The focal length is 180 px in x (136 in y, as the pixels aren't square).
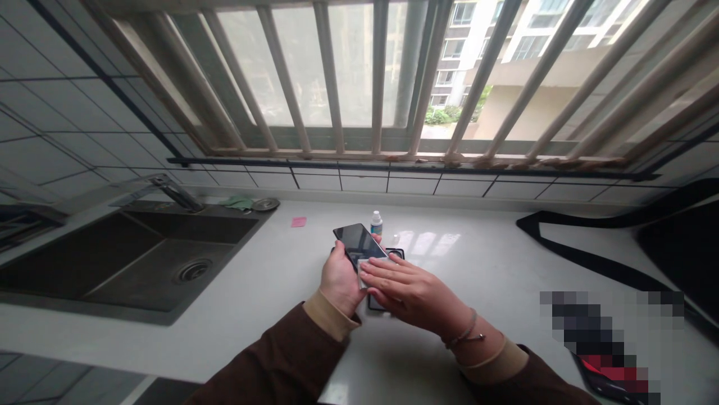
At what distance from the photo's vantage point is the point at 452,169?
0.499m

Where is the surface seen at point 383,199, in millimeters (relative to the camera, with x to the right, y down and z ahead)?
(63, -18, 622)

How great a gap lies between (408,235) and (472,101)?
0.676 metres

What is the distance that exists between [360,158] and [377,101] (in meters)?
0.178

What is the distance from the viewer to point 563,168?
1.528 feet

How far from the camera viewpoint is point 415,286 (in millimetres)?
251

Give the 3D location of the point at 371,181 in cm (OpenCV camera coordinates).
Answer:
(2.0, -9.0, 56.2)

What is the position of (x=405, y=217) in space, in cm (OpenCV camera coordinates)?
(16.3, 7.5, 71.8)

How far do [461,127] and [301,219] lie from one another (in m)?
0.540

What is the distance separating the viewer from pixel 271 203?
61.6 centimetres

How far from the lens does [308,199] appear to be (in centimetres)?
64.0

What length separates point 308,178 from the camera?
58.2 cm

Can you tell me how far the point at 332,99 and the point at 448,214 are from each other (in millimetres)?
571

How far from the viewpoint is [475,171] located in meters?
0.498

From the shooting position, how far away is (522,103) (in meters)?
0.374

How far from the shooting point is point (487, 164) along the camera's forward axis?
1.557 feet

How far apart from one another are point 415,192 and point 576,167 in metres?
0.405
